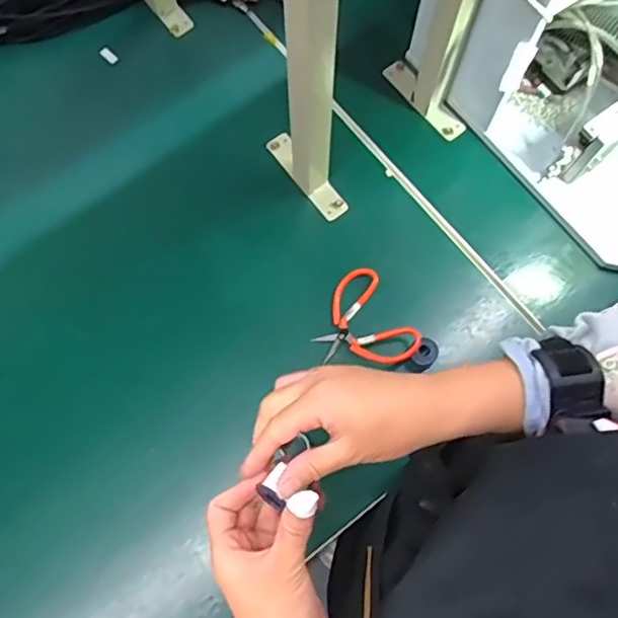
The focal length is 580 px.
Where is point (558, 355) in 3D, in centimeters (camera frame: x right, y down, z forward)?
(15.6, 2.9, 36.1)

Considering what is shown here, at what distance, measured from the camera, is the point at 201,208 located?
0.70m

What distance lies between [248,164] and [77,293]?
255 millimetres

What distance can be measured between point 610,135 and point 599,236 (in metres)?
0.12

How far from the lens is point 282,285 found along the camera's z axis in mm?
699

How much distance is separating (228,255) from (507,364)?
1.360 feet

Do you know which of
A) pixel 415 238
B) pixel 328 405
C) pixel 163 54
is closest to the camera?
pixel 328 405

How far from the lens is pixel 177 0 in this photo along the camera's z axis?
741 millimetres

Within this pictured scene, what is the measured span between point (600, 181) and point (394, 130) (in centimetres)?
24.7

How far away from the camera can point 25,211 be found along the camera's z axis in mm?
690

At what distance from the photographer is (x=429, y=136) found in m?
0.71

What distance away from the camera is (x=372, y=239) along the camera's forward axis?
0.67m

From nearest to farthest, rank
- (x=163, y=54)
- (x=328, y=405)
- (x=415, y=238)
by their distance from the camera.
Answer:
(x=328, y=405)
(x=415, y=238)
(x=163, y=54)

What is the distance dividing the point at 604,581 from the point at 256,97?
61.4 cm

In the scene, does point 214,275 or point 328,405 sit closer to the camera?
point 328,405

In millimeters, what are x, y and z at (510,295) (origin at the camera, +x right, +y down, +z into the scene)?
(226, -15, 648)

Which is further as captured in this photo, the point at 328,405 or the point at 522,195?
the point at 522,195

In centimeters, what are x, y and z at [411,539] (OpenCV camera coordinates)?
(7.4, 16.6, 41.6)

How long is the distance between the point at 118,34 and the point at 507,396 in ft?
2.21

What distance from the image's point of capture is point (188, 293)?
707 millimetres

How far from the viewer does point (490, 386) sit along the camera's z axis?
14.33 inches

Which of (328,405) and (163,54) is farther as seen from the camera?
(163,54)

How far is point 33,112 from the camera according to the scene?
726 millimetres
